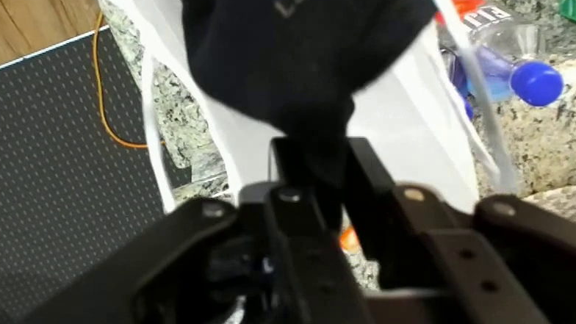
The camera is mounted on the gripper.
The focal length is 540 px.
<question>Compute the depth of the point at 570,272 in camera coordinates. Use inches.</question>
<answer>About 4.5 inches.</answer>
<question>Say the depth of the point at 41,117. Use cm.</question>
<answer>About 141.2 centimetres.</answer>
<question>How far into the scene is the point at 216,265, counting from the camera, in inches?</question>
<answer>About 4.7 inches.</answer>
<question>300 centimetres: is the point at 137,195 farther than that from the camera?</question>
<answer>No.</answer>
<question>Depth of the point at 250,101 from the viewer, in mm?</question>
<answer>About 150 millimetres.</answer>
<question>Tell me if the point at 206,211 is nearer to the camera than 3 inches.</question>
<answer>No.</answer>
